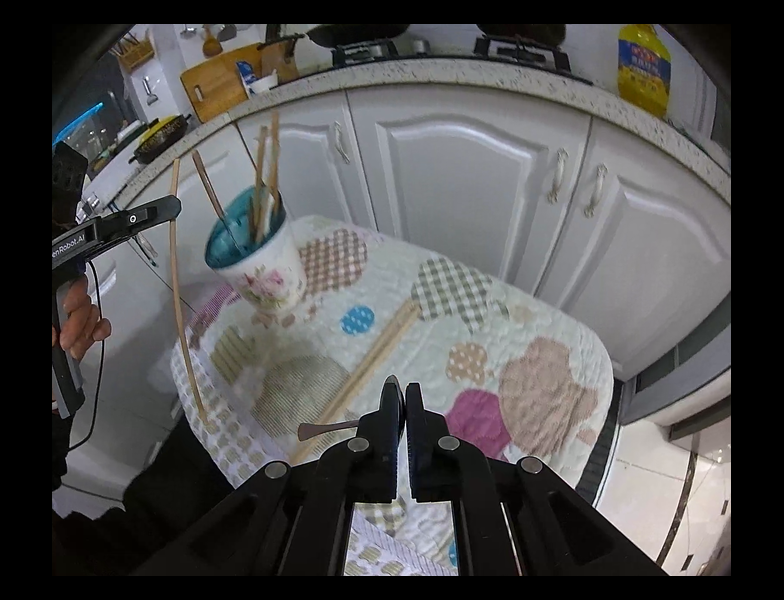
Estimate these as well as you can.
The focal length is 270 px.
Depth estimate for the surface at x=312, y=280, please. 36.9 centimeters
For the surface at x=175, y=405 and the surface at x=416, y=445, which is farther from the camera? the surface at x=175, y=405
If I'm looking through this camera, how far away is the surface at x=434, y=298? 31.8 centimeters
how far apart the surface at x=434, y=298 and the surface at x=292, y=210 72.0 centimeters
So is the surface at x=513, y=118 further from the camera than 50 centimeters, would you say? no
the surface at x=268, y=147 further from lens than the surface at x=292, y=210 no
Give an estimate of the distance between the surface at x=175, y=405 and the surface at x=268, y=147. 92.8 centimeters
